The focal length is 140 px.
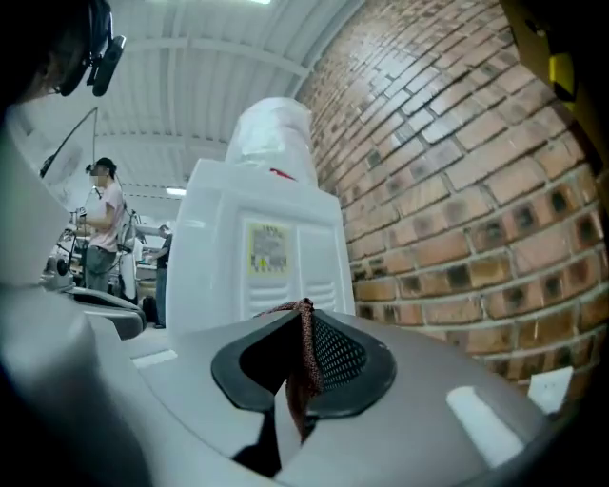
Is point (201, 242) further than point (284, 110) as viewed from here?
No

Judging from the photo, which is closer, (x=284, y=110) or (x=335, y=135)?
(x=284, y=110)

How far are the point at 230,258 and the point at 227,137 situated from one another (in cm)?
273.9

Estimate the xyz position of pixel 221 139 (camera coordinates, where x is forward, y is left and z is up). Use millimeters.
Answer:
(1910, 1455, 1679)

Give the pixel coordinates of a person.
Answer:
(100, 224)

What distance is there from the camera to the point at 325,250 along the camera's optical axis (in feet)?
0.81

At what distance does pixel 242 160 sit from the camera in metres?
0.29

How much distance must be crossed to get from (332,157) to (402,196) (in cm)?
37.8

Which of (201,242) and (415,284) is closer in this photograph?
(201,242)

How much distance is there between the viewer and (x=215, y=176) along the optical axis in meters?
0.18

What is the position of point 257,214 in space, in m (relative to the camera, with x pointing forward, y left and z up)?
(0.197, 0.072, 0.035)

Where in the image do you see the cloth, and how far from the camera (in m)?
(305, 350), 0.096 m

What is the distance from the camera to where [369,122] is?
1.265ft

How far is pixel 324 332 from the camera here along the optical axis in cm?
9.0

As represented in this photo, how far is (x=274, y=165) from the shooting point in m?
0.29

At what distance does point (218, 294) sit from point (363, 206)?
0.42 m

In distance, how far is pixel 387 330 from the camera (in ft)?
0.22

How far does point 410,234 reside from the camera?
0.936 feet

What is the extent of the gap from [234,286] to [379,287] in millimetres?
341
